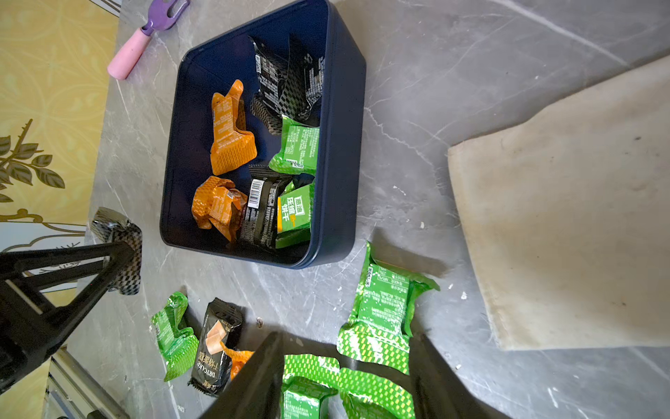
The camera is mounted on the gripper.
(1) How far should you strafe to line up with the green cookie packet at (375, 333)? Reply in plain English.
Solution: Close to 25 mm to the right.
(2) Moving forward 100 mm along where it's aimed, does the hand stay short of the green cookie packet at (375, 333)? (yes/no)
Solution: no
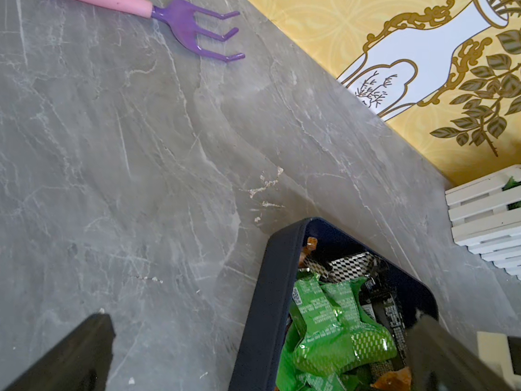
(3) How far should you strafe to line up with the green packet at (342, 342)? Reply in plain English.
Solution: Close to 79 mm to the right.
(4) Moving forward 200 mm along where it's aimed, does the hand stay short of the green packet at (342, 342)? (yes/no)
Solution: no
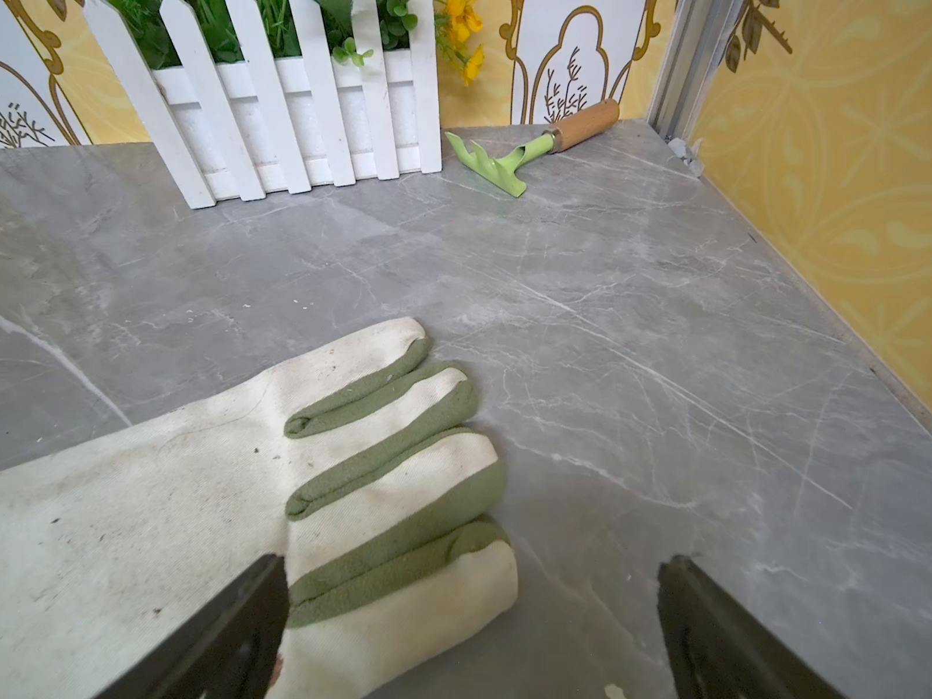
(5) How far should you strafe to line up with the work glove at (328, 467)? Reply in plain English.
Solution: Close to 60 mm to the left.
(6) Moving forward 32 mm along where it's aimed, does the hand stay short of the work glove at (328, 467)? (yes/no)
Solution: yes
